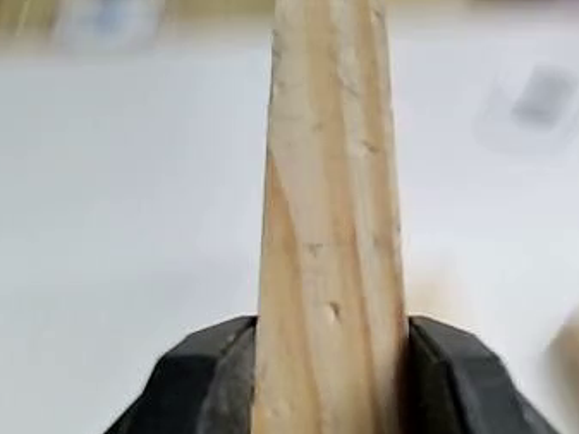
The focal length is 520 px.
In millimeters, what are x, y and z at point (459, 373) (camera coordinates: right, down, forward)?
(23, 21, 68)

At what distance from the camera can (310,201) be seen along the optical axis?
10.1 centimetres

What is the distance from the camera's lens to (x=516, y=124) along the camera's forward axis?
1.029 ft

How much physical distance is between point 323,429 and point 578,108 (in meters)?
0.321

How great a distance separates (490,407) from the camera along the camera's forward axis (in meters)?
0.063

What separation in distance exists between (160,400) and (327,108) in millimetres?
67

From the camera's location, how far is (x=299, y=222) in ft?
0.324

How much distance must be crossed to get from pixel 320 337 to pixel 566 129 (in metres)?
0.284

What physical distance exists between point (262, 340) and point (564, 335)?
0.490 ft

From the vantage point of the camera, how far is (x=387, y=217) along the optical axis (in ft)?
0.321

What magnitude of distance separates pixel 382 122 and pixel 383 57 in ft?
0.053

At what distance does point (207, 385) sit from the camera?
6.8 cm

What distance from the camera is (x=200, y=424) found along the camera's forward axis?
0.207 ft

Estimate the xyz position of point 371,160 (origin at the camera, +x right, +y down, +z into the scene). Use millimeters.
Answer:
(16, -11, 103)

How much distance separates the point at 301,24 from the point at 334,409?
0.080 m

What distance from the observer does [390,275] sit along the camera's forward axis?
9.3cm

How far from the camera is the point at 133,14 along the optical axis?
443 millimetres

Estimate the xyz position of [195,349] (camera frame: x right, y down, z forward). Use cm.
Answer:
(-1.4, 2.0, 7.7)
